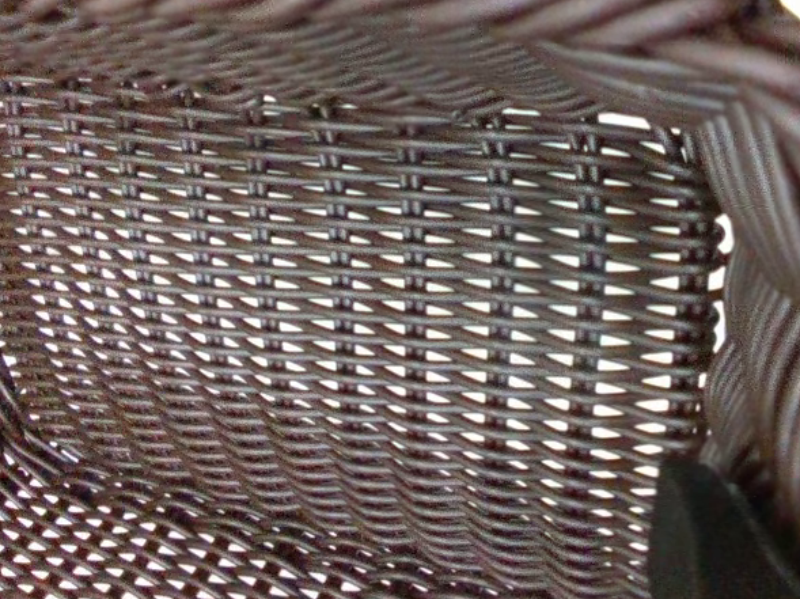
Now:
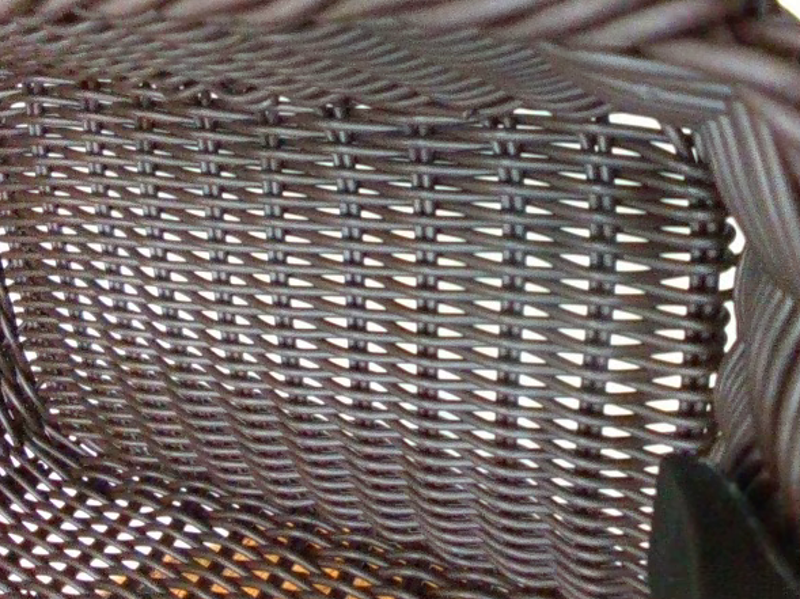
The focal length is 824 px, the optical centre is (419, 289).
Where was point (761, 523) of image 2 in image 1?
on the gripper
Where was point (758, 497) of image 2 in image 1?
on the gripper
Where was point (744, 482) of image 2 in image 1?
on the gripper
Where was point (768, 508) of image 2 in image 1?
on the gripper
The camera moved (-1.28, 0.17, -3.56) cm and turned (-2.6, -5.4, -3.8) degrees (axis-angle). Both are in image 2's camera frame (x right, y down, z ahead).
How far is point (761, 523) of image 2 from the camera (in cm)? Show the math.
In image 1: it moves with the camera, so can't triangulate
Depth ≈ 10.4 cm
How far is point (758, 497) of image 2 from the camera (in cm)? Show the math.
In image 1: it moves with the camera, so can't triangulate
Depth ≈ 11.0 cm
